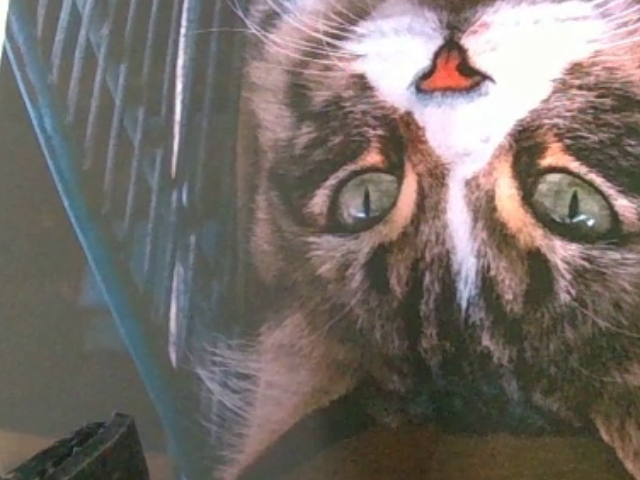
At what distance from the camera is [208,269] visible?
14.0 centimetres

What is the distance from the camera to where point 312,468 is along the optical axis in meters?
0.124

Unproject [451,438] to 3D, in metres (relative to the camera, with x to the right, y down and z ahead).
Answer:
(0.020, 0.030, 0.113)

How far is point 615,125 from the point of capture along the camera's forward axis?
4.16 inches

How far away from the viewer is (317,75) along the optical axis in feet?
0.435

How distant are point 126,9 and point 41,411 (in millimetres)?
83

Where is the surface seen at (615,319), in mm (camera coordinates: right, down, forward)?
(43, 12, 103)

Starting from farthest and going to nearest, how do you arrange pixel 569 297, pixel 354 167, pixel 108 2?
pixel 108 2, pixel 354 167, pixel 569 297

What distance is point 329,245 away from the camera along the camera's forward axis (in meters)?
0.128

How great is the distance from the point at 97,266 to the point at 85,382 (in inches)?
0.87

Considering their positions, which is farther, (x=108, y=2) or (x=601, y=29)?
(x=108, y=2)

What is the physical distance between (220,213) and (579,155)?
0.066m

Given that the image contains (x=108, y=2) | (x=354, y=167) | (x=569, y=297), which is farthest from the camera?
(x=108, y=2)

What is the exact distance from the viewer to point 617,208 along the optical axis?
0.342ft

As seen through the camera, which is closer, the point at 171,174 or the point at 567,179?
the point at 567,179

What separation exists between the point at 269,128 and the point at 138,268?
38 millimetres

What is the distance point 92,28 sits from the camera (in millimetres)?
162

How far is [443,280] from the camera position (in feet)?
0.383

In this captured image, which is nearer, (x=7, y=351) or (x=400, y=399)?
(x=400, y=399)

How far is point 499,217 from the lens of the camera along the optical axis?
11.3 centimetres

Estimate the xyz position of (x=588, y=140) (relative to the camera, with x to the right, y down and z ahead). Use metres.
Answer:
(0.041, -0.015, 0.108)

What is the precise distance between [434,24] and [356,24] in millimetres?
15
